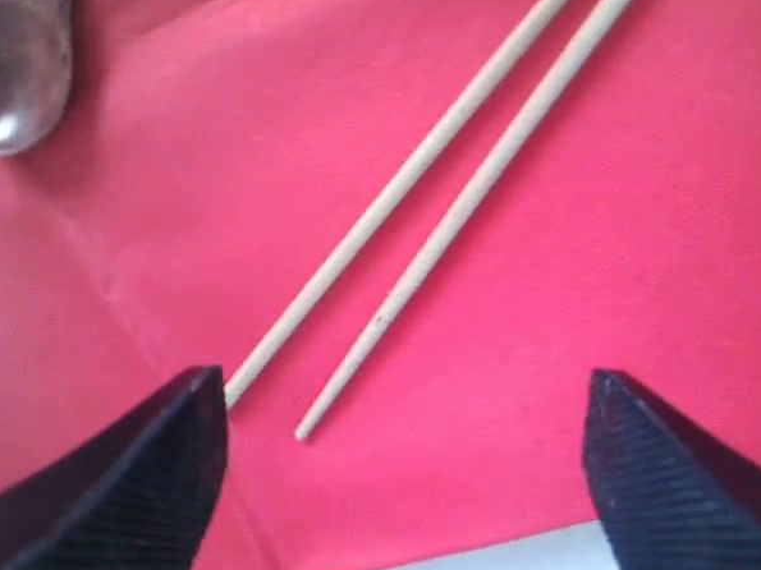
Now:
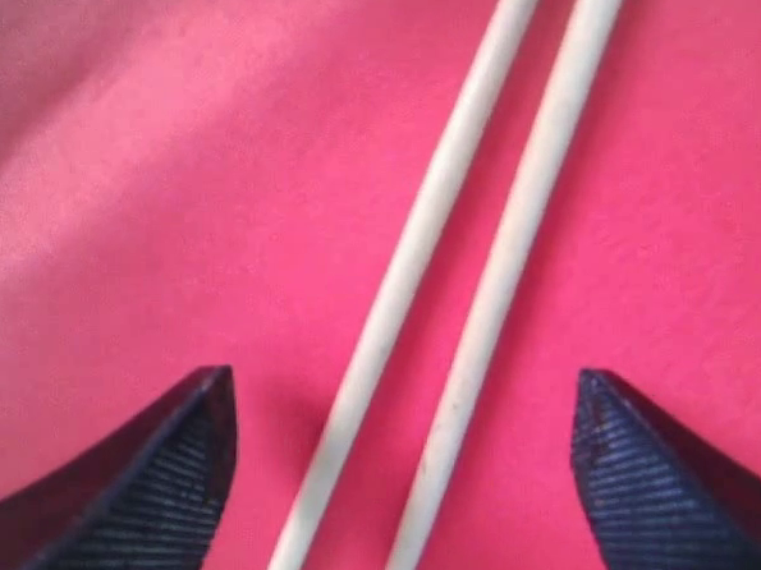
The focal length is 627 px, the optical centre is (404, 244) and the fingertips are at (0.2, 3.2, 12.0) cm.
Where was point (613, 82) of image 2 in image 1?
[608, 60]
